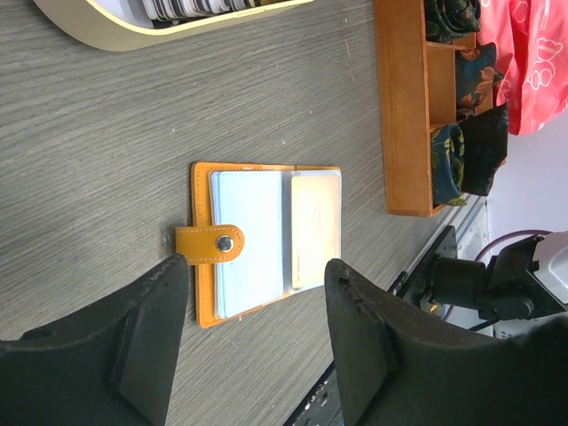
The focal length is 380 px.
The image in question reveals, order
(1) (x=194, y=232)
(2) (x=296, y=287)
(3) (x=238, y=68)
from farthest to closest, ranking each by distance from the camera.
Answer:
(2) (x=296, y=287) → (3) (x=238, y=68) → (1) (x=194, y=232)

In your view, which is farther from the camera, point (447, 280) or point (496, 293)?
point (447, 280)

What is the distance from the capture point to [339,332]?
0.383 ft

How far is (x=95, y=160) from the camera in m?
0.185

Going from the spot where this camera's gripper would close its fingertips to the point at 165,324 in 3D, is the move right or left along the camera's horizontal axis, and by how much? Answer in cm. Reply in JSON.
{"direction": "left", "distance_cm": 2.3}

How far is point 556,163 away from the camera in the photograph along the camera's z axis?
66.4cm

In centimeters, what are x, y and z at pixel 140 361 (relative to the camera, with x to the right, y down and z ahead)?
(-3.4, 3.5, 8.8)

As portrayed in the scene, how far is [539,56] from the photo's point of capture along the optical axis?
530 millimetres

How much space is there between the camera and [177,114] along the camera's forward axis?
0.221m

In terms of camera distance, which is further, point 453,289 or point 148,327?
point 453,289

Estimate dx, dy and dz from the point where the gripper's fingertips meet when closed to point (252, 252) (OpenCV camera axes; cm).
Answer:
(-1.0, 0.8, 11.1)

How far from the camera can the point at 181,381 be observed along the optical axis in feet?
0.766

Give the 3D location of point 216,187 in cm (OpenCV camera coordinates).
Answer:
(-4.2, -1.6, 23.4)

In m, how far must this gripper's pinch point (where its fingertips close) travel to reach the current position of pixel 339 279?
0.042

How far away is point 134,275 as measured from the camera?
0.205 m

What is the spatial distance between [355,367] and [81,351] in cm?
6.7

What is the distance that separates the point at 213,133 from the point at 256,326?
142 mm

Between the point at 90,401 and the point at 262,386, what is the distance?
0.252 meters

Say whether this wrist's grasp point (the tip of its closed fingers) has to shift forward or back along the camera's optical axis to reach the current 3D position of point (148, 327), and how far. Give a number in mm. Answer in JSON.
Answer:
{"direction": "back", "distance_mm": 55}

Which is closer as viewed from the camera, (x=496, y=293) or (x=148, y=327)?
(x=148, y=327)

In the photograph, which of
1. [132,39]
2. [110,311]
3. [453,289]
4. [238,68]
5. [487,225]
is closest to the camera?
[110,311]

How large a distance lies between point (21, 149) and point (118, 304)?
114mm

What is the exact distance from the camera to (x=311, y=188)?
11.73 inches

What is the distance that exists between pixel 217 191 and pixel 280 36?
5.23 inches

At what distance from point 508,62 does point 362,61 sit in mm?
271

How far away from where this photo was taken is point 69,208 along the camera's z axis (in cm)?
17.7

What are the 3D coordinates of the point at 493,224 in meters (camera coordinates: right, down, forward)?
(0.412, 0.022, 0.777)
